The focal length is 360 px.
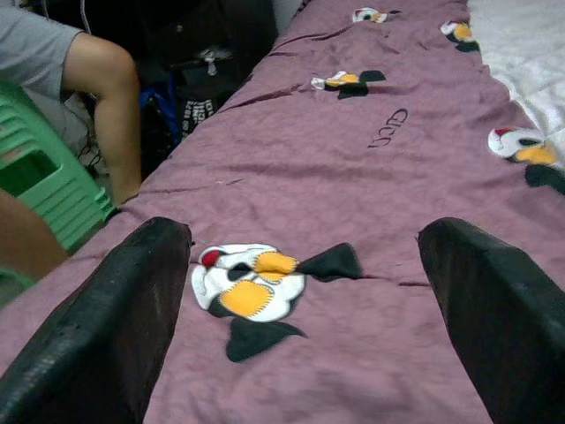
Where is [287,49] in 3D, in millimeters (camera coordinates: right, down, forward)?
(12, -394, 901)

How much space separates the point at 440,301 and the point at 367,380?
0.13 metres

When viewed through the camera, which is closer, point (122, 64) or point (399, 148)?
point (399, 148)

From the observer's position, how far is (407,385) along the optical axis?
0.20 m

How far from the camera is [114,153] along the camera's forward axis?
960mm

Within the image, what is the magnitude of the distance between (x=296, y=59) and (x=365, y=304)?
716 millimetres

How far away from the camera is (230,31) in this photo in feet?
3.46

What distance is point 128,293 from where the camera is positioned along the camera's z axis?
0.06m

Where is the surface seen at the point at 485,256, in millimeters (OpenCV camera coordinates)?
(41, 10, 73)

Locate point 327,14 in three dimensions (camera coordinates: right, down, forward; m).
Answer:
(0.127, -0.541, 1.009)

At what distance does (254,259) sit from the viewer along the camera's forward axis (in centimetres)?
30.4

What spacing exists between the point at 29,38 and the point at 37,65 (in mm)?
61

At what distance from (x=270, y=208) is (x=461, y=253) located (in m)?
0.30

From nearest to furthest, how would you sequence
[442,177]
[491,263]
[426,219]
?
[491,263] → [426,219] → [442,177]

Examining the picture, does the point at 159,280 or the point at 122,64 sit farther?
the point at 122,64

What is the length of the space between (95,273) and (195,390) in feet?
0.56

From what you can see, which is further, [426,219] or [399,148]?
[399,148]

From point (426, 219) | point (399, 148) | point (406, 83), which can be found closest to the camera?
point (426, 219)

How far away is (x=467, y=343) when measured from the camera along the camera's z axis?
80 millimetres

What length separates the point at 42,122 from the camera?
3.074 feet

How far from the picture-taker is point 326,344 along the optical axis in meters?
0.21

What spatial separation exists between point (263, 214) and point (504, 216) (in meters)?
0.21

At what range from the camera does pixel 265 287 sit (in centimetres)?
28.3
